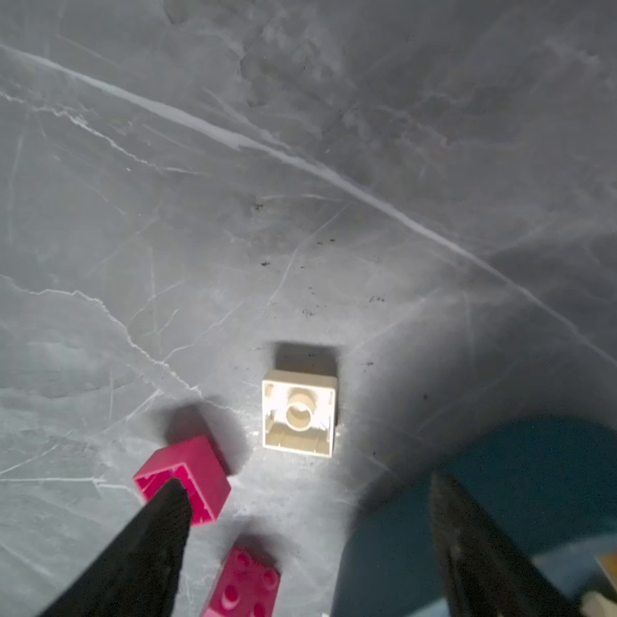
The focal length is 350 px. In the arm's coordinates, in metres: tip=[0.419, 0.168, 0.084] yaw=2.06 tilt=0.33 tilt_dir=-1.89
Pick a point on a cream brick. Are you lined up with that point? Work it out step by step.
Cream brick: pixel (300, 417)
Going straight down, the gripper lands at: (329, 396)
Gap right in the image ≈ -0.013 m
Gap up in the image ≈ -0.012 m
Image right, in the arm's axes = (cos(yaw), sin(yaw)) = (cos(2.06), sin(2.06)) = (-0.470, 0.883)
Image up, in the arm's axes = (-sin(yaw), cos(yaw)) = (-0.883, -0.470)
Move = gap right × image right + gap up × image up = -0.013 × (-0.470, 0.883) + (-0.012) × (-0.883, -0.470) = (0.017, -0.006) m
Goal = tip + move = (0.419, 0.168) + (0.017, -0.006) = (0.436, 0.162) m
Distance to move = √(0.017² + (-0.006)²) = 0.018 m
Lined up (within 0.02 m)? 0.018 < 0.02, so yes
